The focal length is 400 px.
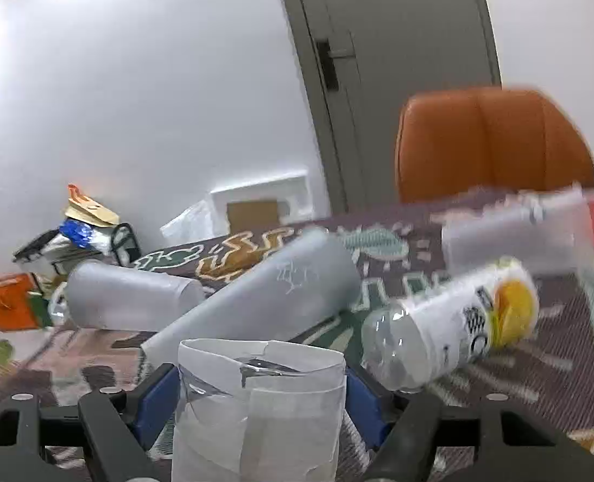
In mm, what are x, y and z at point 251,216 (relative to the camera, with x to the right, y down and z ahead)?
(-205, -114, 1838)

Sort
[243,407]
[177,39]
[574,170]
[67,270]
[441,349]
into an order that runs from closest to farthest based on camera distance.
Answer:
[243,407] < [441,349] < [574,170] < [177,39] < [67,270]

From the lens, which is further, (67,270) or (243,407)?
(67,270)

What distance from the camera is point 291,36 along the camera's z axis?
61.81 inches

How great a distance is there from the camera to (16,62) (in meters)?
1.601

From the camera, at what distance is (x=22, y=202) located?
1.899 meters

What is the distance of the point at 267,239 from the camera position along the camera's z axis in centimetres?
59.5

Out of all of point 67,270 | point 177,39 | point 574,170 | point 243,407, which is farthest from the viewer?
point 67,270

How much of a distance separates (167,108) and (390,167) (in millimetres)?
1033

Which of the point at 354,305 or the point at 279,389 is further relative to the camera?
the point at 354,305

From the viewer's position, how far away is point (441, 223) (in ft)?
1.641

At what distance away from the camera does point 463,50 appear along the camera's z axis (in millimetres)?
1530

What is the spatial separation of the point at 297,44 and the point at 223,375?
1.709m

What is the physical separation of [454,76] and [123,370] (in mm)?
1724

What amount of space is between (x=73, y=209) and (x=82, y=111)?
0.497 metres

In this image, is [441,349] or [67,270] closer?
[441,349]

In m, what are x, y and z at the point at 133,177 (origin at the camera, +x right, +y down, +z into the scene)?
(-0.787, -0.322, 1.841)

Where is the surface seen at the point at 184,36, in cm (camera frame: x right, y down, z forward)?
(-47.3, -91.6, 158.4)

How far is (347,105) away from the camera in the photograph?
1668 millimetres

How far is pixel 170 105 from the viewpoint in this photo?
5.605 feet

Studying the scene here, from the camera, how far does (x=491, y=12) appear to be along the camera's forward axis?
1.411 meters

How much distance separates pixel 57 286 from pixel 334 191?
148.9 centimetres

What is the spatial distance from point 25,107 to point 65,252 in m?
0.824
